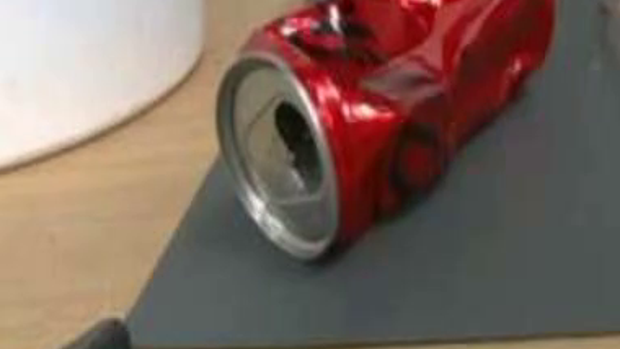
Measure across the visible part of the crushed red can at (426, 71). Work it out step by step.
True span ≈ 14.0 cm
Edge pixels: (231, 173), (554, 5)
Span in pixels = √((554 - 231)² + (173 - 5)²) = 364 px
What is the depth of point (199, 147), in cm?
36.3
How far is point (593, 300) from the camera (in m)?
0.232
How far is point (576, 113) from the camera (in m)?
0.321
